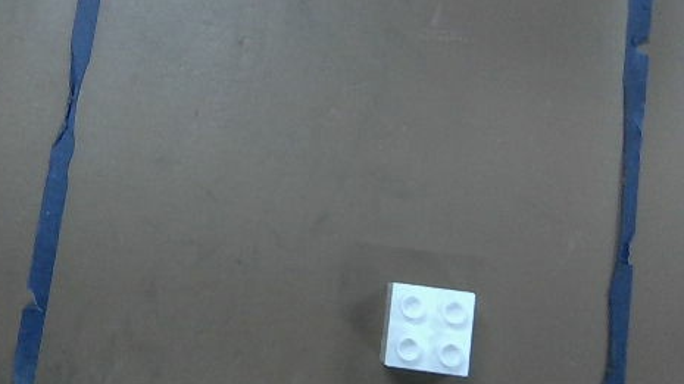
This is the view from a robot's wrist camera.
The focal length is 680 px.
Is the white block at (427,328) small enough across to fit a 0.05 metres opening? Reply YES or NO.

YES

